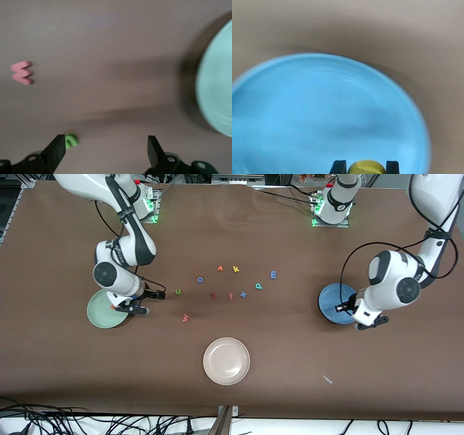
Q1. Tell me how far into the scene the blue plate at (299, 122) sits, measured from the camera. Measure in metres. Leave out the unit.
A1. 0.260

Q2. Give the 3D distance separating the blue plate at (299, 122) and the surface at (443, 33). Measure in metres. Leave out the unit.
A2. 0.159

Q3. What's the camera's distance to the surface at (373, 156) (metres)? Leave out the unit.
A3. 0.265

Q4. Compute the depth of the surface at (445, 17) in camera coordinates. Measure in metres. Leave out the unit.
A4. 0.222

